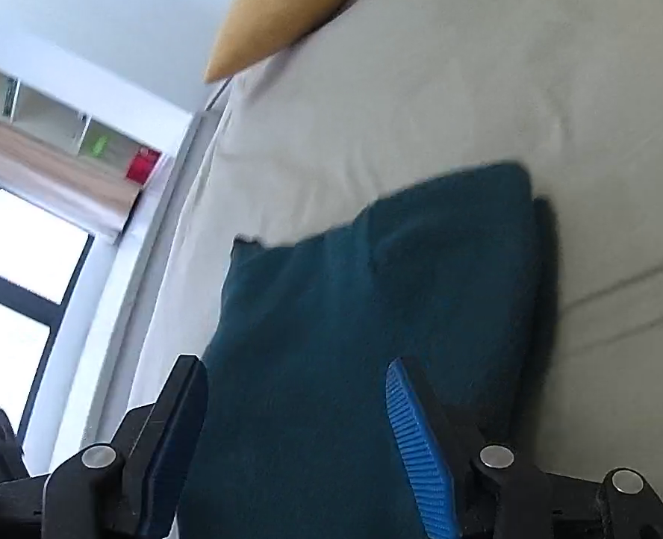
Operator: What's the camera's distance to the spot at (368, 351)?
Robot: 0.255 m
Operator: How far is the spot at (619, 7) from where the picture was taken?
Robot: 0.206 m
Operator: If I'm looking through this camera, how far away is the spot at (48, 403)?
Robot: 2.110 m
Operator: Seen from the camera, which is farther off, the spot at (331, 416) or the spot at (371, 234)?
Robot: the spot at (371, 234)
